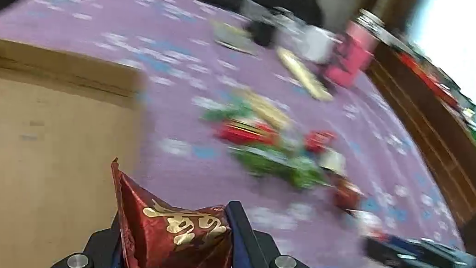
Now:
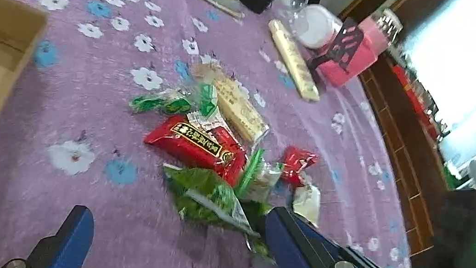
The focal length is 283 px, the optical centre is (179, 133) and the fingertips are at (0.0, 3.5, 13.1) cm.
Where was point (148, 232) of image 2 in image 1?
[230, 182]
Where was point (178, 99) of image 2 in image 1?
[229, 112]
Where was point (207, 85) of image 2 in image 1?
[245, 101]
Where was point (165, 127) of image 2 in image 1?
[225, 127]
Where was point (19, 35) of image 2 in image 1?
[124, 86]
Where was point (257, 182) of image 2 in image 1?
[291, 151]
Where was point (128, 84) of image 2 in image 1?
[195, 107]
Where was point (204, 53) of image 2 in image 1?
[237, 82]
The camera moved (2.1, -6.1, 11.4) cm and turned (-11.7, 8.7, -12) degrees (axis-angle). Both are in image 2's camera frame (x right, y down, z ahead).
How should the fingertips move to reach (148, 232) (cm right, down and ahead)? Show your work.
In image 1: (230, 182)
Lens distortion: small
With the camera's turn undone = (230, 182) rotated by (11.7, -8.7, 12) degrees = (181, 129)
Shift in y = 129 − 232 = -103 px
Pixels from centre = 129 − 133 = -4 px
Depth = (focal length × move down − pixels from centre × move ahead) / shift = (283 × (-6.1) − (-4) × 11.4) / (-103) = (-1726.3 − (-45.6)) / (-103) = -1680.7 / (-103) = 16.3 cm
Right of the camera ≈ -1.9 cm
Down from the camera ≈ 6.0 cm
Offset = (right, down, depth) − fingertips = (-1.9, 6.0, 16.3) − (0.0, 3.5, 13.1) = (-1.9, 2.5, 3.2) cm
Would the fingertips close on that exact spot? no
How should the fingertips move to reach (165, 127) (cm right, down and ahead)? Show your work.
In image 1: (225, 127)
Lens distortion: small
With the camera's turn undone = (225, 127) rotated by (11.7, -8.7, 12) degrees = (189, 74)
Shift in y = 74 − 127 = -53 px
Pixels from centre = 74 − 133 = -59 px
Depth = (focal length × move down − pixels from centre × move ahead) / shift = (283 × (-6.1) − (-59) × 11.4) / (-53) = (-1726.3 − (-672.6)) / (-53) = -1053.7 / (-53) = 19.9 cm
Right of the camera = (x − centre x) × depth / focal length = (165 − 179) × 19.9 / 283 = -1.0 cm
Down from the camera = (y − centre y) × depth / focal length = (127 − 133) × 19.9 / 283 = -0.4 cm
Offset = (right, down, depth) − fingertips = (-1.0, -0.4, 19.9) − (0.0, 3.5, 13.1) = (-1.0, -3.9, 6.8) cm
Would the fingertips close on that exact spot? no
